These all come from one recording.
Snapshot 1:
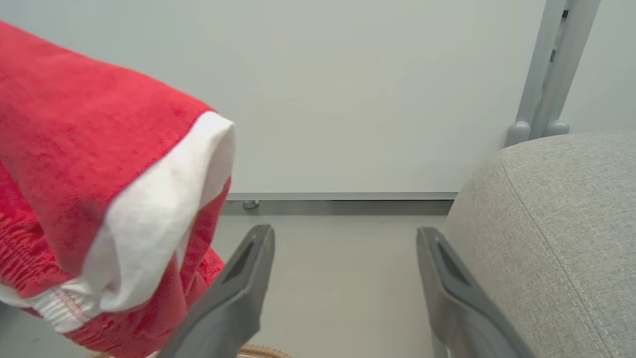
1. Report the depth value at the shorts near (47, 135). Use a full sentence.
The camera sees the shorts near (47, 135) at a depth of 11.3 centimeters.
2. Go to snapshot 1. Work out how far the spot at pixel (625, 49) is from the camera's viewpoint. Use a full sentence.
Relative to the camera, the spot at pixel (625, 49) sits at a depth of 56.2 centimeters.
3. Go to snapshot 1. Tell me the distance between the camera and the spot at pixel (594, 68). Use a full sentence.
The depth at the spot at pixel (594, 68) is 58.5 centimeters.
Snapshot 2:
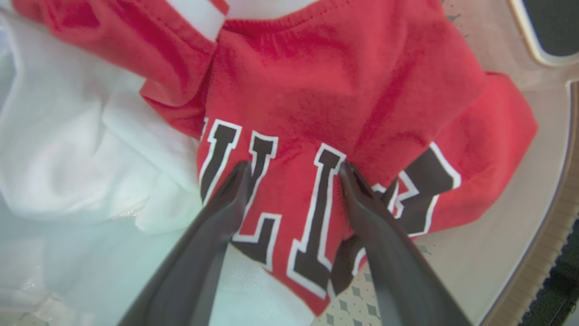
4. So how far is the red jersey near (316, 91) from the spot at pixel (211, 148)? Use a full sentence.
The Euclidean distance from the red jersey near (316, 91) to the spot at pixel (211, 148) measures 5.4 centimeters.
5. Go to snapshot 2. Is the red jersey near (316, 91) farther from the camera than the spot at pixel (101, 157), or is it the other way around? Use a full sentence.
Between the red jersey near (316, 91) and the spot at pixel (101, 157), the one lying at greater depth is the spot at pixel (101, 157).
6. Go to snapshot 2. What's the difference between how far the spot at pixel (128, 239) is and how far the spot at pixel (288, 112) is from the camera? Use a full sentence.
The spot at pixel (128, 239) is farther from the camera than the spot at pixel (288, 112) by 3.0 centimeters.
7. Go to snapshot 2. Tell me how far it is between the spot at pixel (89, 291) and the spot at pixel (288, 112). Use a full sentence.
A string stretched from the spot at pixel (89, 291) to the spot at pixel (288, 112) would measure 14.3 centimeters.
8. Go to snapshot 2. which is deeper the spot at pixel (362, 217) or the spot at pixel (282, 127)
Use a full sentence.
Out of the spot at pixel (362, 217) and the spot at pixel (282, 127), the one further from the camera is the spot at pixel (282, 127).
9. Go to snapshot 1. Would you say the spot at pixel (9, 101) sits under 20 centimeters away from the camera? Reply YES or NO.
YES
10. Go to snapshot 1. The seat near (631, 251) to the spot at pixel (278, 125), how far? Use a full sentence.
Measured in 3D, the distance from the seat near (631, 251) to the spot at pixel (278, 125) is 57.3 centimeters.
